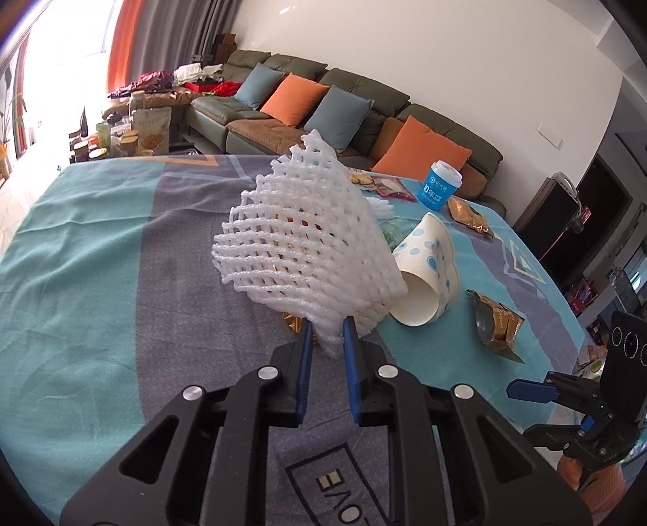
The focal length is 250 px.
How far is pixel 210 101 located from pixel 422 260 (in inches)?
80.22

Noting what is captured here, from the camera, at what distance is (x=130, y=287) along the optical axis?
127 millimetres

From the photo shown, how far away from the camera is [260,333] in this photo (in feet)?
0.472

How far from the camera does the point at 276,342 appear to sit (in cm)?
14.3

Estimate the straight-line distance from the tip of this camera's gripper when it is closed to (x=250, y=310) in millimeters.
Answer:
53

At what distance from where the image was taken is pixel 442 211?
0.394 metres

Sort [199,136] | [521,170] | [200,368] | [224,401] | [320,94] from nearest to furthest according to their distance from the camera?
[224,401]
[200,368]
[521,170]
[320,94]
[199,136]

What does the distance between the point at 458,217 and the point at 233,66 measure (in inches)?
106.31

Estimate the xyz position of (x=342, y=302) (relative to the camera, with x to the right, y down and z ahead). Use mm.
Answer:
(7, 20, 117)

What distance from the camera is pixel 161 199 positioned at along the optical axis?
190 mm

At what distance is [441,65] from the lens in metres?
1.111

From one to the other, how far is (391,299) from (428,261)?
0.059 metres

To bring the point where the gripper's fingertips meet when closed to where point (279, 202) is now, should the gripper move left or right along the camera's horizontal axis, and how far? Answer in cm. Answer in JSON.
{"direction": "left", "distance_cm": 2.3}

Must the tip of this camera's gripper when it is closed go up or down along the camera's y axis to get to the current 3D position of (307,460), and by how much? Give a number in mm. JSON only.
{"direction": "down", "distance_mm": 69}

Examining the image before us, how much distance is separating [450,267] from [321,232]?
0.447 feet

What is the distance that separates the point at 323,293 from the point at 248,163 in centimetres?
23.3

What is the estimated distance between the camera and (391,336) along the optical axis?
176 mm

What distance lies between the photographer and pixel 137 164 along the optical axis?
0.705 ft

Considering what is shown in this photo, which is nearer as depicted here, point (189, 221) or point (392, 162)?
point (189, 221)

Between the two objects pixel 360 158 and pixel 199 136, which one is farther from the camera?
pixel 199 136

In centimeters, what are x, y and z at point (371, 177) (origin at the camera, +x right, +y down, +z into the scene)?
(6.5, -12.2, 35.0)

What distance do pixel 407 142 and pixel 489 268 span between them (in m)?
1.076

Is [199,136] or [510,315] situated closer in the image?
[510,315]

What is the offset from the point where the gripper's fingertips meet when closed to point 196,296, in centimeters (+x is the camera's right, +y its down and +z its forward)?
(-8.4, -1.2, 1.4)

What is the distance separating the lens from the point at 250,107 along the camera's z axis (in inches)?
63.16

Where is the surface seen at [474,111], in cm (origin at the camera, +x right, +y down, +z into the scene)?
(92.3, -93.2, 114.1)

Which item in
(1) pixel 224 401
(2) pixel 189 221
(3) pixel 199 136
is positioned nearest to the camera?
(1) pixel 224 401
